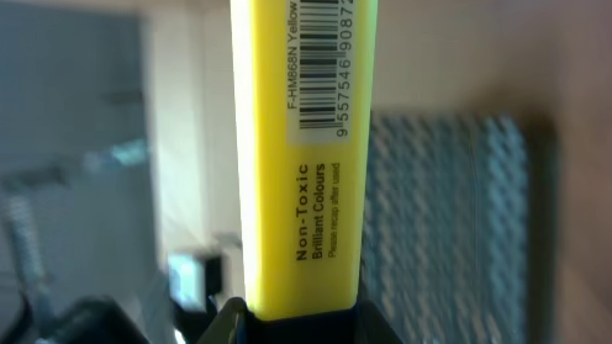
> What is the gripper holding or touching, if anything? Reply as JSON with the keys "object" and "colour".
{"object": "highlighter pen", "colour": "yellow"}
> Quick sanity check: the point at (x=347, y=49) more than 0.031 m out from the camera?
yes
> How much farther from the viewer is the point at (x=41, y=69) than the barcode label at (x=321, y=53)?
approximately 2.367 m
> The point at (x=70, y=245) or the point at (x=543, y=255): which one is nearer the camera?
the point at (x=543, y=255)
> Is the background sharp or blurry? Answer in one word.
Blurry
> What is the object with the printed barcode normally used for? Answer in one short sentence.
It is normally used to highlight text on paper.
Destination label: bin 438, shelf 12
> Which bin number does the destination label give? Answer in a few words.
Bin 438
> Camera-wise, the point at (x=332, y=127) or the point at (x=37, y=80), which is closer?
the point at (x=332, y=127)
